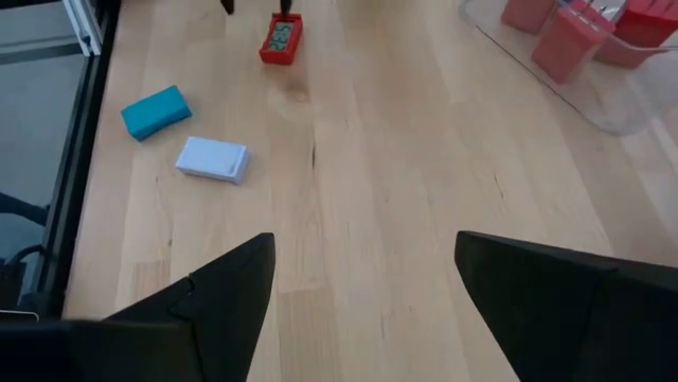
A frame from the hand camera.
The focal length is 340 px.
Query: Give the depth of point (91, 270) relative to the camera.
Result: 0.308 m or so.
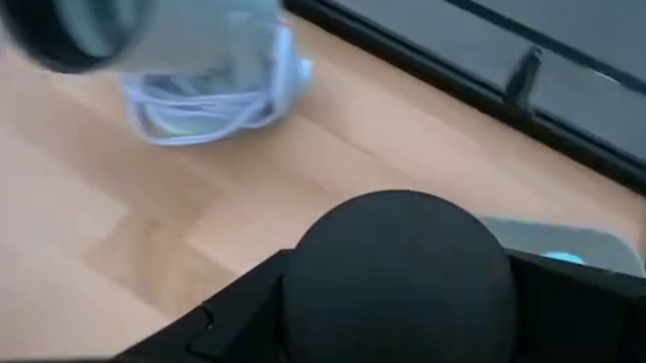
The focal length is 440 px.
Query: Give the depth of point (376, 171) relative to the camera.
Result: 0.361 m or so.
